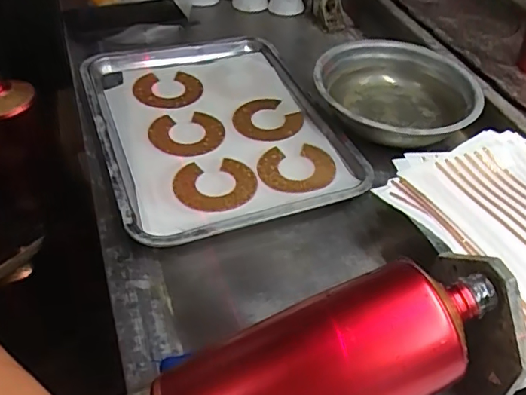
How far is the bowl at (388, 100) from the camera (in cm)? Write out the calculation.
Edge pixels: (312, 77), (484, 105)
Actual size ≈ 21.7 cm
Size in the image = √((484 − 312)² + (105 − 77)²) = 174 px
Focal length ≈ 510 px
Depth = focal length × actual size / size in the image = 510 × 21.7 / 174 = 63.6 cm
